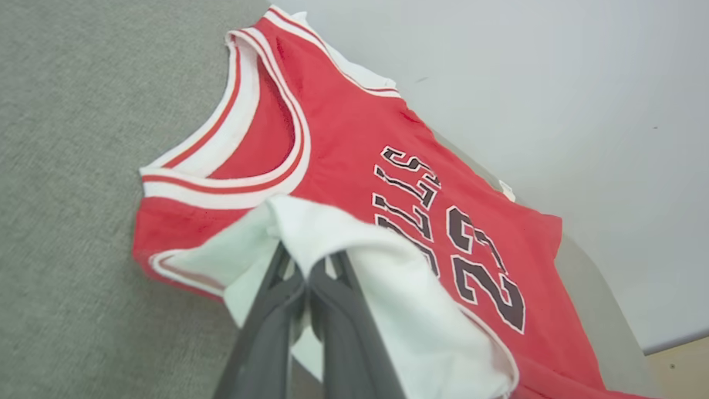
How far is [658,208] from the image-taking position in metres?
0.856

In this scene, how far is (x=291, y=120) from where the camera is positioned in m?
0.264

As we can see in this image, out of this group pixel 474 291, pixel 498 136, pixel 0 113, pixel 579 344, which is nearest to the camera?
pixel 0 113

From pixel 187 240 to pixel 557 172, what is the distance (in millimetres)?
782

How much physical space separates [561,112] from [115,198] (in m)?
0.728

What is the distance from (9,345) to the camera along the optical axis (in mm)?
108

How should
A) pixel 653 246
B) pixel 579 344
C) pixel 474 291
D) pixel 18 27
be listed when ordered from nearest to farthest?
pixel 18 27 → pixel 474 291 → pixel 579 344 → pixel 653 246

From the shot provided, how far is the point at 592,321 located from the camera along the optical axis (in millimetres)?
517

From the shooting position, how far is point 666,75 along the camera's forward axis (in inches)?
26.06

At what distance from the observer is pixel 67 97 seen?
0.161 metres

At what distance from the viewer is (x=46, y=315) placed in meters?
0.119

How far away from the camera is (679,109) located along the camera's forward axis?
27.67 inches

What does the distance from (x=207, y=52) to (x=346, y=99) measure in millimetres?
127

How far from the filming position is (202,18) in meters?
0.270

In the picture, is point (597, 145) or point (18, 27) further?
point (597, 145)

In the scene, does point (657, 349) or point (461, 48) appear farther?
point (657, 349)

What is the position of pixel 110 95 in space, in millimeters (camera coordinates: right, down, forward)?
(-124, -54, 177)

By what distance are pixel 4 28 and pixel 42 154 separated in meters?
0.073

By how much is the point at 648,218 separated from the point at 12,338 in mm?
1075

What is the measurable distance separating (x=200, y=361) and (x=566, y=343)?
0.362 meters

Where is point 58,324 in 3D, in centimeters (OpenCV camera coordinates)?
(-10.9, 4.6, 12.0)

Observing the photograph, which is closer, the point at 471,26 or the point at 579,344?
the point at 579,344

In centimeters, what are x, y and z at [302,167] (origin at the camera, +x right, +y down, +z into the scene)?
(-3.4, -2.1, 24.5)
